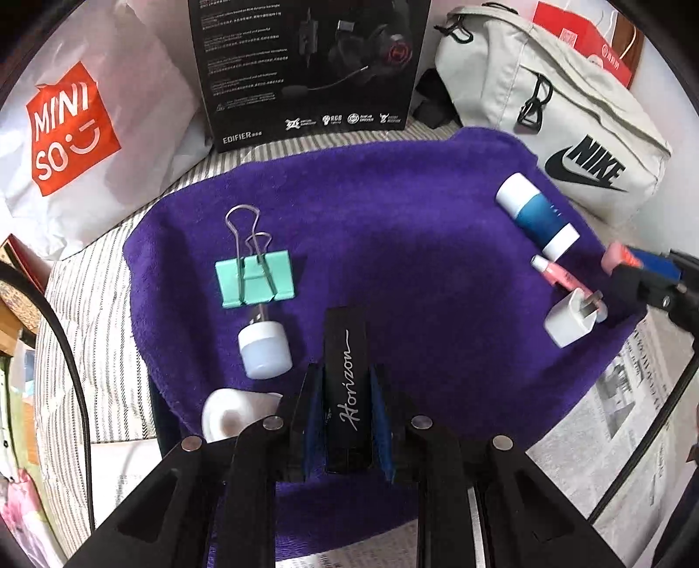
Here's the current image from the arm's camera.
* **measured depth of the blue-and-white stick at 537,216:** 16.0 cm.
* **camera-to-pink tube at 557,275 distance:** 15.5 cm.
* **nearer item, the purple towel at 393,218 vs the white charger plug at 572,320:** The white charger plug.
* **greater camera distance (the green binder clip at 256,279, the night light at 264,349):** The green binder clip.
